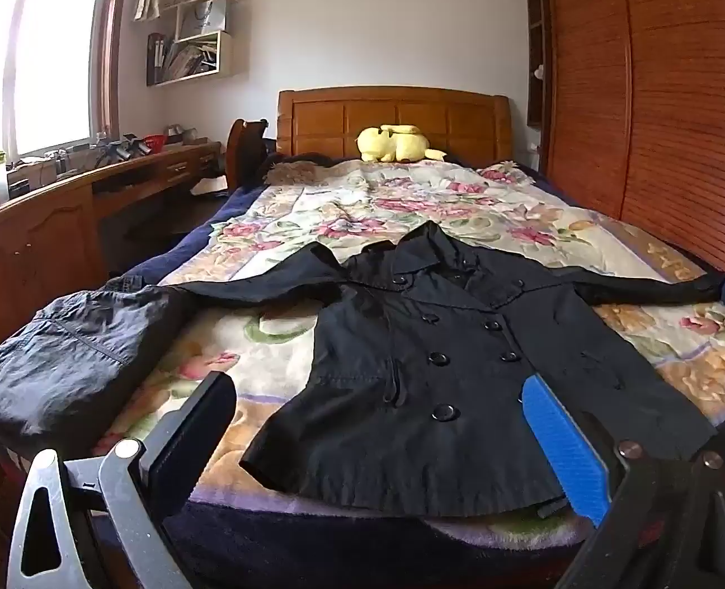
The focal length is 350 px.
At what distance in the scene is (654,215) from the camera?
0.821m

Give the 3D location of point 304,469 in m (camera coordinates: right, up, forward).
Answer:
(-0.045, -0.132, 0.234)

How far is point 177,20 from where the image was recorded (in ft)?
4.599

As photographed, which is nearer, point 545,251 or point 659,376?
point 659,376

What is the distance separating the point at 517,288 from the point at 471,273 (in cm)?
9.9

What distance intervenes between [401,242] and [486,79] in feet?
5.525

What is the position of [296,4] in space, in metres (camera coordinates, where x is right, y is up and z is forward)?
(-0.437, 1.770, 1.530)

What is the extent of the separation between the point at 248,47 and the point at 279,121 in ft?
1.942

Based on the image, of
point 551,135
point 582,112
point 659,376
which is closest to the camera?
point 659,376

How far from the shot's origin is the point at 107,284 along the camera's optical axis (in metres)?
0.516

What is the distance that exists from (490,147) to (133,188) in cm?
187.8

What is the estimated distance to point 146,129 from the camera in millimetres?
1636

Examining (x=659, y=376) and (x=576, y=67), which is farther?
(x=576, y=67)

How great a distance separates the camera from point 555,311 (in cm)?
45.7

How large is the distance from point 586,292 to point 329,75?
6.151ft

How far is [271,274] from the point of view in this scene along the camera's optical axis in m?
0.595

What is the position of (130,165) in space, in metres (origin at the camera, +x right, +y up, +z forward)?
(-0.952, 0.508, 1.096)

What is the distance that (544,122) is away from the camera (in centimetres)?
146.0

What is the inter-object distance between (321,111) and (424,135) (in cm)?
60.7

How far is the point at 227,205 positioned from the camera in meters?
1.145

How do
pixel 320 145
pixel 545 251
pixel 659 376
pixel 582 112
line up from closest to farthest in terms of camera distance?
pixel 659 376
pixel 545 251
pixel 582 112
pixel 320 145

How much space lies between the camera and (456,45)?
1619 mm

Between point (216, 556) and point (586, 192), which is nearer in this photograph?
point (216, 556)
